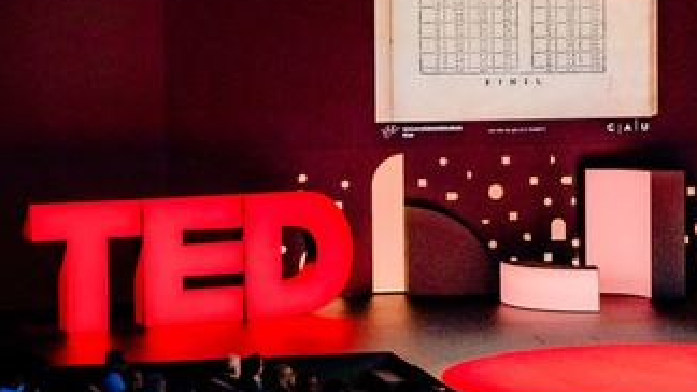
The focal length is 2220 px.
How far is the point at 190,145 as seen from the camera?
21105mm

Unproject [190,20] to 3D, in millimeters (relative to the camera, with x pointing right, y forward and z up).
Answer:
(-1474, 21002, 1640)

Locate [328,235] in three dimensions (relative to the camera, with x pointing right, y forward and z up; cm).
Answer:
(-19, 2033, -36)

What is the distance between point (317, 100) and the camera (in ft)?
70.0

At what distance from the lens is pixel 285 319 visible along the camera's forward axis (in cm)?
2024

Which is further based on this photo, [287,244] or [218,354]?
[287,244]

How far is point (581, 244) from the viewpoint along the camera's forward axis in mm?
21931

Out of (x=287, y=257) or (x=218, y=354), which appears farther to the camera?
(x=287, y=257)

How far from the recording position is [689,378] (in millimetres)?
17076

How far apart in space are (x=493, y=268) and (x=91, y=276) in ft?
14.5

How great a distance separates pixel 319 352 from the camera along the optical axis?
59.9 ft

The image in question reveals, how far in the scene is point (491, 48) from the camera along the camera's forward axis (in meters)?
21.1

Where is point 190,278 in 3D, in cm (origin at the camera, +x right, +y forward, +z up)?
(-151, 2141, -79)

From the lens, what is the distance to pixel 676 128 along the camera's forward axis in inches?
860

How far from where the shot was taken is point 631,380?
1703 centimetres

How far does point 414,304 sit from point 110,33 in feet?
12.6

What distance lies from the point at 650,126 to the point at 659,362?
4.56 metres

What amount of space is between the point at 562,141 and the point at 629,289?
1.60m

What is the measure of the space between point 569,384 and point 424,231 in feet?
16.9

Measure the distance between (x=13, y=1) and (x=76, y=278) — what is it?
8.70 ft
